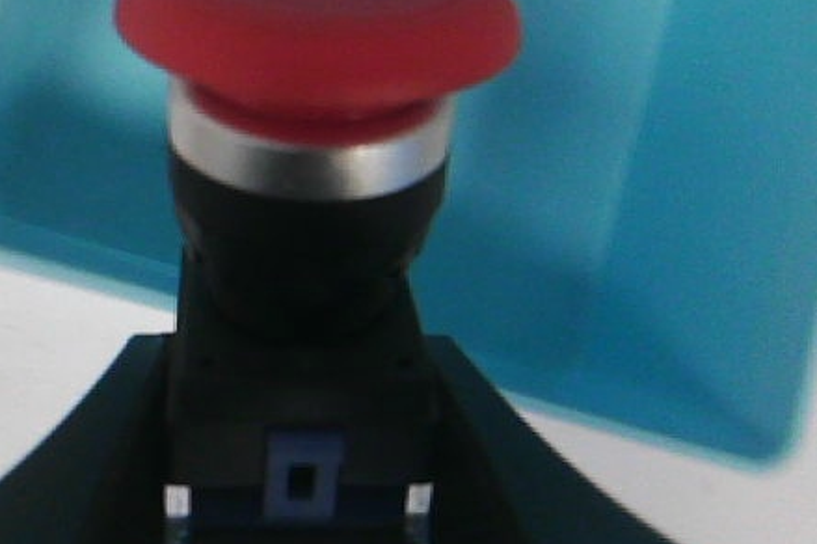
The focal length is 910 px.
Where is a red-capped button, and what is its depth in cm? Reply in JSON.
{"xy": [304, 25], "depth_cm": 8.0}
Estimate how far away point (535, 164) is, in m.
0.341
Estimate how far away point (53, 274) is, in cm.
20.7
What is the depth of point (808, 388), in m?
0.243
